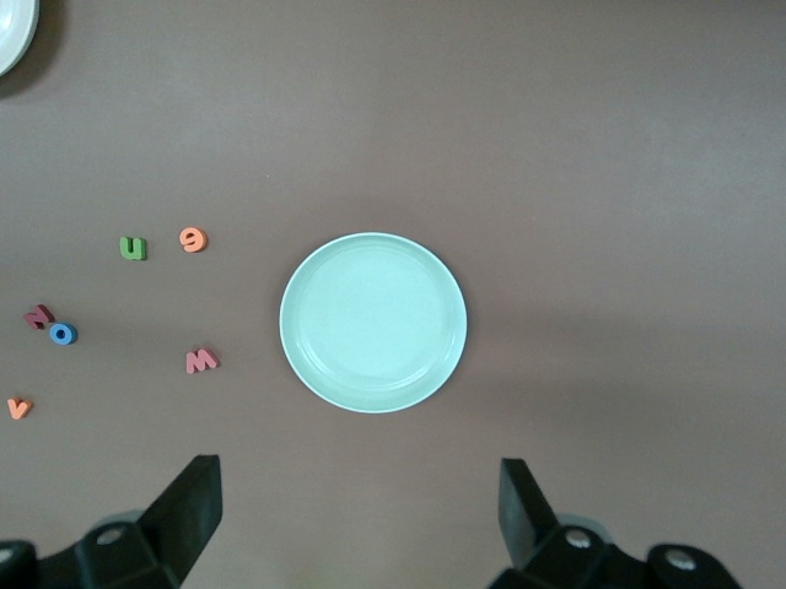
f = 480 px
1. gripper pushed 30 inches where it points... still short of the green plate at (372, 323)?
no
